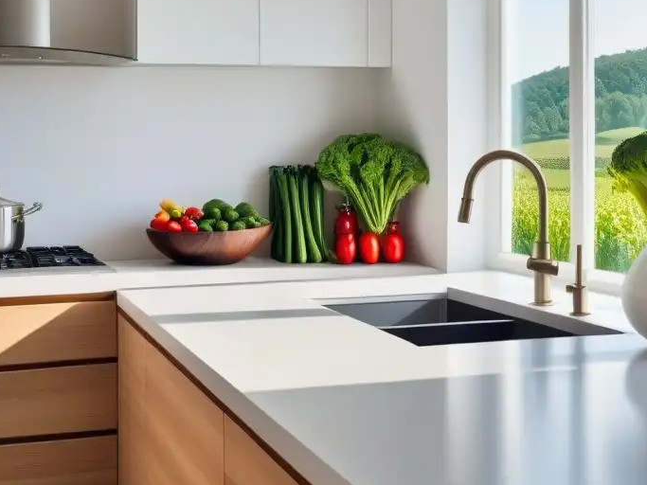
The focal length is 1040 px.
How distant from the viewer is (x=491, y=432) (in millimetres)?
1359

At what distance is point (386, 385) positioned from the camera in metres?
1.64

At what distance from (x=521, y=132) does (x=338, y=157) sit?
660 mm

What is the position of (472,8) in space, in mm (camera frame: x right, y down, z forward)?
(500, -785, 3453)

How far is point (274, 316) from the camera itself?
2.38 m

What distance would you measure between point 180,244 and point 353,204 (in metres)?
0.71

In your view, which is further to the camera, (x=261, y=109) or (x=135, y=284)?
(x=261, y=109)

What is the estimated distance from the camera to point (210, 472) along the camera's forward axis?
1872mm

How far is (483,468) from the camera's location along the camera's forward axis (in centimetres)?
120

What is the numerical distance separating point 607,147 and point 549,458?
6.06 ft

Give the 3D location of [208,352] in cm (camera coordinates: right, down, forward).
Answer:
(-21, 21, 195)

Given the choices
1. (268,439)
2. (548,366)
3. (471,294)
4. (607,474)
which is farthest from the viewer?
(471,294)

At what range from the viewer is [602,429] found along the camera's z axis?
138 centimetres

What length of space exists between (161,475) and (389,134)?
188 centimetres

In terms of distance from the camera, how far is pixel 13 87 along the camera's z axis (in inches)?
143

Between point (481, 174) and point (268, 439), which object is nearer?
point (268, 439)

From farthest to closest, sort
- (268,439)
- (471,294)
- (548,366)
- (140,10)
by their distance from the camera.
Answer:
(140,10)
(471,294)
(548,366)
(268,439)

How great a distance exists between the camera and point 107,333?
10.1ft

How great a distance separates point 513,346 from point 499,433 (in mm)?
633

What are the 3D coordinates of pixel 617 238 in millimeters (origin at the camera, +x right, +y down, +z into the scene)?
(819, -12, 2891)

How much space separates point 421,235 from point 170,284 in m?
0.99

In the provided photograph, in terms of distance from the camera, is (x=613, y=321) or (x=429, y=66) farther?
(x=429, y=66)

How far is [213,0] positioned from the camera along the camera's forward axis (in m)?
3.57
